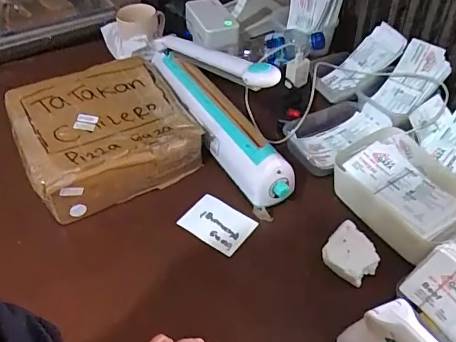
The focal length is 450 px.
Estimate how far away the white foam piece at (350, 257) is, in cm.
61.3
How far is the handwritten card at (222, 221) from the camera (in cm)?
68.6
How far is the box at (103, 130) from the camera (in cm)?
75.4
